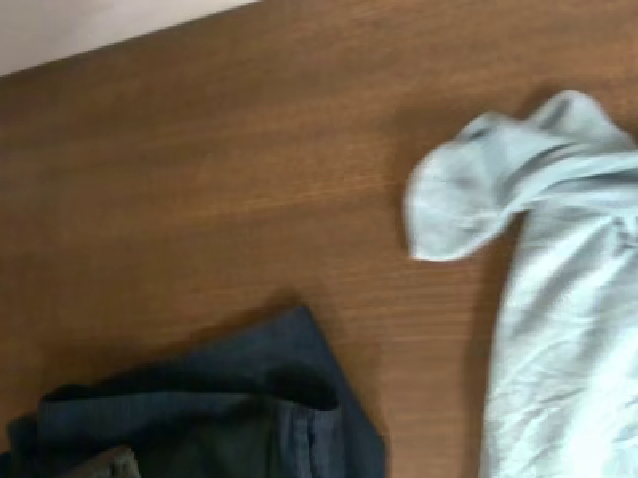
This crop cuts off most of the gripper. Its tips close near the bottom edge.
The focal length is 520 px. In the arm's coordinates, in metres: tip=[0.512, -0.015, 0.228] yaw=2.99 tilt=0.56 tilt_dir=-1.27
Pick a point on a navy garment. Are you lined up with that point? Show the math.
Navy garment: pixel (264, 376)
Spot straight below the gripper: (493, 362)
Error right in the image ≈ -0.148 m
Error up in the image ≈ -0.013 m
Image right, in the arm's axes = (cos(yaw), sin(yaw)) = (cos(2.99), sin(2.99)) = (-0.989, 0.151)
Image up, in the arm's axes = (-sin(yaw), cos(yaw)) = (-0.151, -0.989)
Move = error right × image right + error up × image up = -0.148 × (-0.989, 0.151) + (-0.013) × (-0.151, -0.989) = (0.148, -0.009) m
New position = tip + move = (0.512, -0.015) + (0.148, -0.009) = (0.660, -0.024) m
Length of the move = √(0.148² + (-0.009)²) = 0.148 m
Lined up (within 0.02 m)? 0.148 ≥ 0.02, so no
